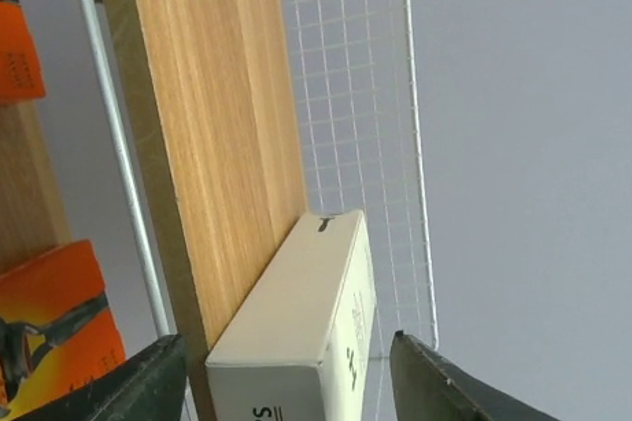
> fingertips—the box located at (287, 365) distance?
6 millimeters.
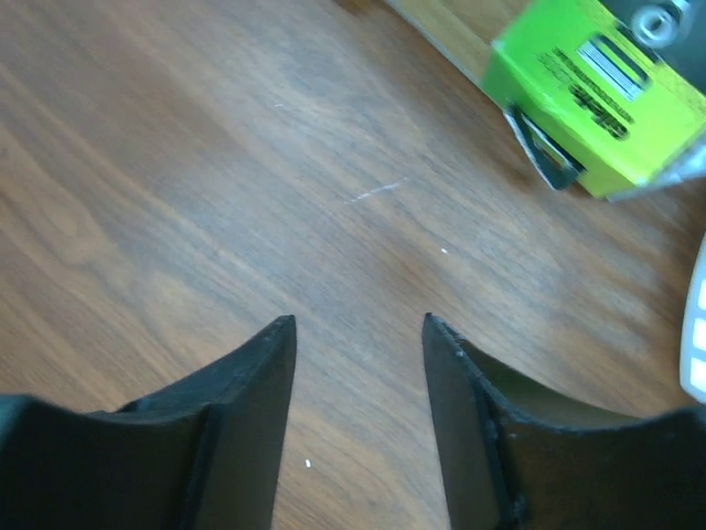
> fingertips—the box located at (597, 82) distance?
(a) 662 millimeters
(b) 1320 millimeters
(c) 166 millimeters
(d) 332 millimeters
c
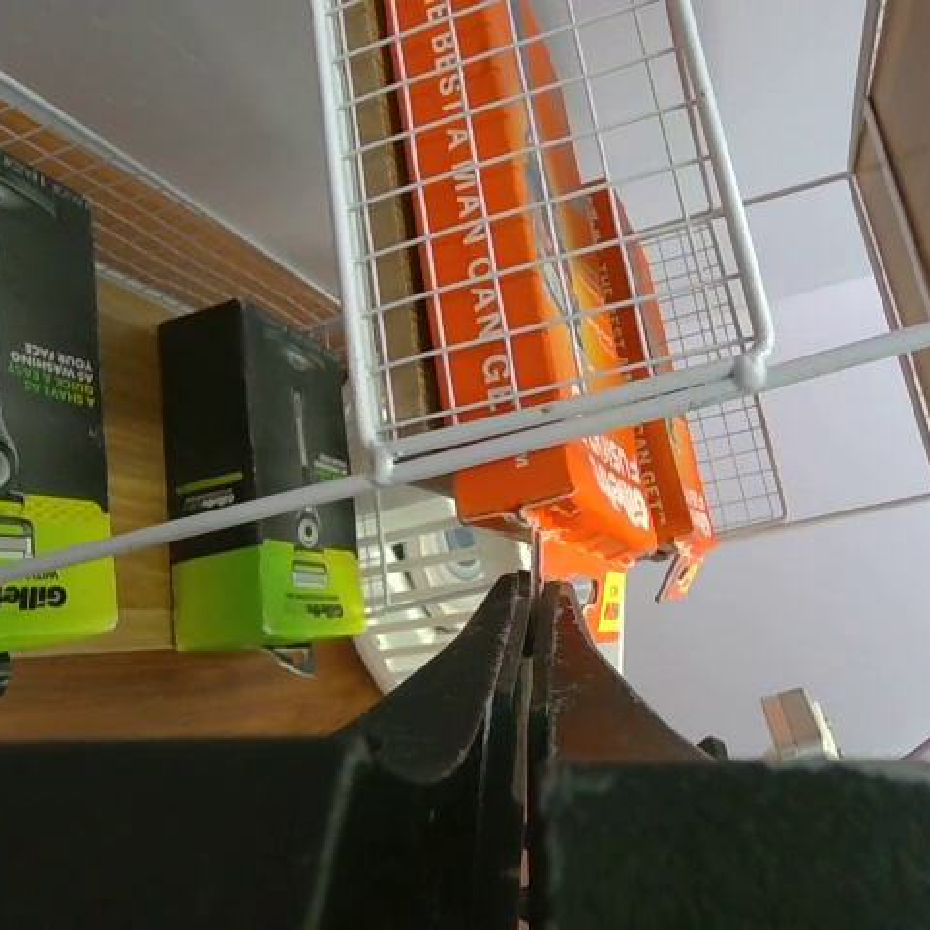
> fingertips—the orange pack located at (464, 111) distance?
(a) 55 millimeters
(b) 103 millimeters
b
